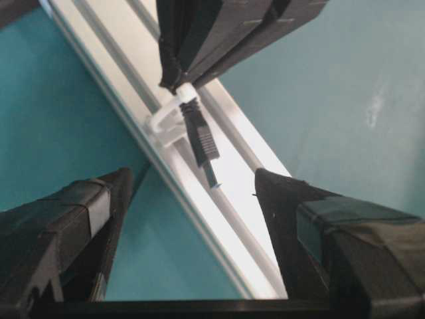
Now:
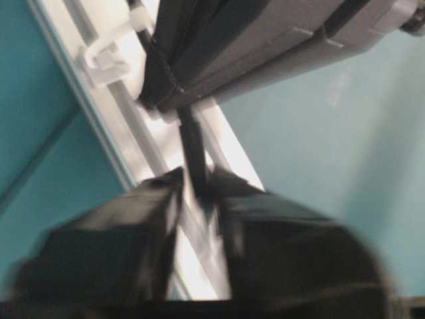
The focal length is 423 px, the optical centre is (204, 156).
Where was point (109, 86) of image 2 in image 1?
[174, 143]
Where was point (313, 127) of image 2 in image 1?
[356, 149]
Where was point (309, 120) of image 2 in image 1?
[351, 143]
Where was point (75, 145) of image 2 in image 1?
[151, 195]
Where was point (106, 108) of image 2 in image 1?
[174, 162]
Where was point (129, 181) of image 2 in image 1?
[200, 219]
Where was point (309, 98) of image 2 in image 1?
[348, 123]
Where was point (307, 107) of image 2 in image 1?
[348, 132]
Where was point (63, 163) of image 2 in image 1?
[144, 211]
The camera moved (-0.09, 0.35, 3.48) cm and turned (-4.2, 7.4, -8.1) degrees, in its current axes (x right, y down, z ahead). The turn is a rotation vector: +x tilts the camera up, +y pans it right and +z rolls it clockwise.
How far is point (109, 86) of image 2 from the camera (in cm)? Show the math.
Match in image 1: (174, 143)
Lens distortion: small
Corrected for the turn = (174, 143) rotated by (4.2, -7.4, 8.1) degrees = (123, 103)
Disparity in y = 103 - 86 = 17 px
Pixels from centre = 103 - 156 = -53 px
Depth = (focal length × move down - pixels from centre × move ahead) / disparity = (423 × 0.35 - (-53) × 3.48) / 17 = (148.05 - (-184.44)) / 17 = 332.49 / 17 = 19.6 cm
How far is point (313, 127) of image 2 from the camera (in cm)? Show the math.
Match in image 1: (356, 149)
Lens distortion: small
Corrected for the turn = (356, 149) rotated by (4.2, -7.4, 8.1) degrees = (299, 136)
Disparity in x = 299 - 313 = -14 px
Pixels from centre = 299 - 204 = 95 px
Depth = (focal length × move right - pixels from centre × move ahead) / disparity = (423 × (-0.09) - 95 × 3.48) / (-14) = (-38.07 - 330.6) / (-14) = -368.67 / (-14) = 26.3 cm
